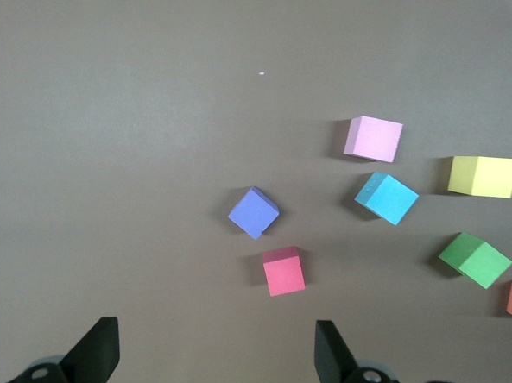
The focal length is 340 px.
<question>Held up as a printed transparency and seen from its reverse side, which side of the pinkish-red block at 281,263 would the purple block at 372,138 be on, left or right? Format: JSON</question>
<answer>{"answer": "left"}</answer>
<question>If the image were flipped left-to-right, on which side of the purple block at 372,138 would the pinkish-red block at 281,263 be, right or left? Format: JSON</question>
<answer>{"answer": "right"}</answer>
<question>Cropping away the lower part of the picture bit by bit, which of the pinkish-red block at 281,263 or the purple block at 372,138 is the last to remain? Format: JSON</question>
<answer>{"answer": "the purple block"}</answer>
